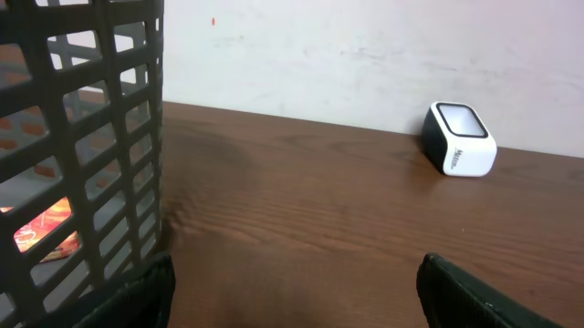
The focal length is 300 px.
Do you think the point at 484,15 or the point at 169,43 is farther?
the point at 169,43

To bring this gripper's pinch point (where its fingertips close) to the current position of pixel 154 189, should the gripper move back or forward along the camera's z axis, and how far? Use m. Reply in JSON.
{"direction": "forward", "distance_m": 0.133}

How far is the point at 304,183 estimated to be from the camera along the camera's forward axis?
1.395ft

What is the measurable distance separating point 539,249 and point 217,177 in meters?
0.423

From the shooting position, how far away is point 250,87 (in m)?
0.594

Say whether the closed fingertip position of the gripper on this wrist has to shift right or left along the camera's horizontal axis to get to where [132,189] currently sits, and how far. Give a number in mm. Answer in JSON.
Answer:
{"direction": "left", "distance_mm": 105}

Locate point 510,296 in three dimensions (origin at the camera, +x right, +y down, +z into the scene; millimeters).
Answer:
(220, 134, 297)

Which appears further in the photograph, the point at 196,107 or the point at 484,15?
the point at 196,107

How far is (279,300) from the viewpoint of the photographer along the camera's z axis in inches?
10.52

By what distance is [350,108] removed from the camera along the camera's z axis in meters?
0.599

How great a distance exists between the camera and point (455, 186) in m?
0.464

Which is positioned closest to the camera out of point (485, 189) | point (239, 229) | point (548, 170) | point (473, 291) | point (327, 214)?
point (473, 291)

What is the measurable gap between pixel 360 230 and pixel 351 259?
0.157 feet

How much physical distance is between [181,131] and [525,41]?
2.035 feet

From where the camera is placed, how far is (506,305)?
0.061 m

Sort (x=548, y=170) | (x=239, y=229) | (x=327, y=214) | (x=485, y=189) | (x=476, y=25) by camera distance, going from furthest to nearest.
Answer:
(x=548, y=170) > (x=476, y=25) > (x=485, y=189) > (x=327, y=214) > (x=239, y=229)

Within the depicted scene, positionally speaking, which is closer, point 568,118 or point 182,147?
point 182,147

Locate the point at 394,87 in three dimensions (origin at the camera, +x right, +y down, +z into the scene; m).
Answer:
(0.194, -0.148, 0.570)

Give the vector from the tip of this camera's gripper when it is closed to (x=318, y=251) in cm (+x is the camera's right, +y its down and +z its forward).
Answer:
(2.7, 6.0, 22.6)

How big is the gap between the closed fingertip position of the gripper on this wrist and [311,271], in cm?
21.7

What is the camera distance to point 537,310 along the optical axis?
28.7 cm

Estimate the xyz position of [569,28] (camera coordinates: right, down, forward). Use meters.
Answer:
(0.468, -0.231, 0.498)

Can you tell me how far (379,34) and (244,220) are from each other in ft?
1.329

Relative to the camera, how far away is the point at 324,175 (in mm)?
448

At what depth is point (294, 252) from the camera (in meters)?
0.315

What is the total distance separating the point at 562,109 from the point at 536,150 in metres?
0.091

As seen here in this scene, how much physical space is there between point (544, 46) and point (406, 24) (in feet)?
0.808
